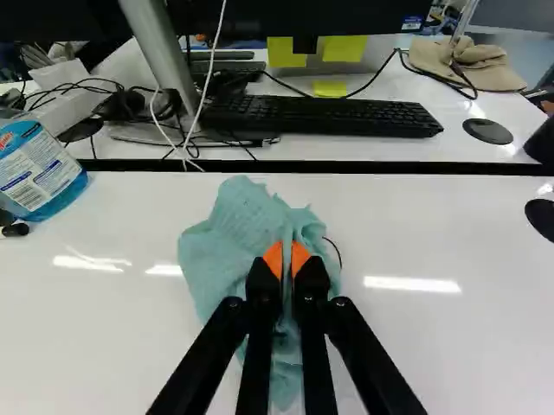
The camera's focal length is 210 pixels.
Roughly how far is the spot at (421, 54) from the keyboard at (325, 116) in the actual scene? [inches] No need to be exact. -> 19 in
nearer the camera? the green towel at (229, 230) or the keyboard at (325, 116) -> the green towel
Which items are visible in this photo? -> The photo shows a cloth, a gripper, a keyboard, a computer mouse, a bottle of blue liquid, yellow sticky notes, cables and part of a monitor.
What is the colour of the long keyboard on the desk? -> Black.
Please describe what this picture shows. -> A black gripper with orange tips is positioned at a light teal cloth on a glossy white table, with a cluttered computer desk behind it.
